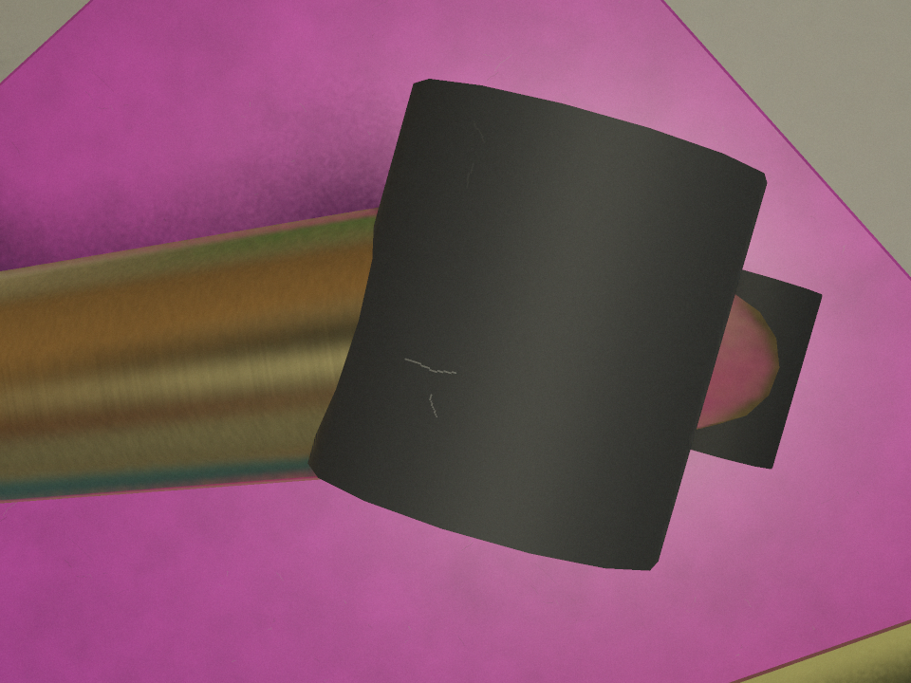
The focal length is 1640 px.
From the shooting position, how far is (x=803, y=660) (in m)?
0.994

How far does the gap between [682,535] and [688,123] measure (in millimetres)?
250

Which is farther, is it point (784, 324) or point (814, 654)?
point (814, 654)

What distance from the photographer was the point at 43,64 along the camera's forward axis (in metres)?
0.996

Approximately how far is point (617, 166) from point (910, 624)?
29.02 inches

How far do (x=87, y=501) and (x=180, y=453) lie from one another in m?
0.639

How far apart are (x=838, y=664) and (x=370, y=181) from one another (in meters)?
0.408

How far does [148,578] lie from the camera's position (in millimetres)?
1006

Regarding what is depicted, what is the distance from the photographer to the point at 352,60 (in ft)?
3.257

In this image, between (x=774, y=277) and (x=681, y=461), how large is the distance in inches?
25.95

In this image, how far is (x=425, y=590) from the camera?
3.294 feet

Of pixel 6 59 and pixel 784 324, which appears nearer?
pixel 784 324

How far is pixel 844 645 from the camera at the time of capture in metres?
0.995

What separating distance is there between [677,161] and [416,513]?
8.9 centimetres

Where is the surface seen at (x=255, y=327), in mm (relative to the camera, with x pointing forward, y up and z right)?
(370, 3, -45)

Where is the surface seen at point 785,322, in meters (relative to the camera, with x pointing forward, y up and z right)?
(0.782, 0.009, 0.157)

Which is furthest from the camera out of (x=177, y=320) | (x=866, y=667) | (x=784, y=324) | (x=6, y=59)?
(x=6, y=59)

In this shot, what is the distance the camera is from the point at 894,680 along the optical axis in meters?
0.994

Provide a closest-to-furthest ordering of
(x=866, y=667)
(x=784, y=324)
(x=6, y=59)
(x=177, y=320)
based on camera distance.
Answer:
(x=177, y=320)
(x=784, y=324)
(x=866, y=667)
(x=6, y=59)

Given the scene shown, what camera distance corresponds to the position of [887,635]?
0.993 meters

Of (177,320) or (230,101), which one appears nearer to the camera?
(177,320)

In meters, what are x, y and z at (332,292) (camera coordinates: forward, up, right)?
(0.362, 0.011, -0.027)

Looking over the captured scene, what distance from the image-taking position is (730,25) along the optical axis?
177.8 cm
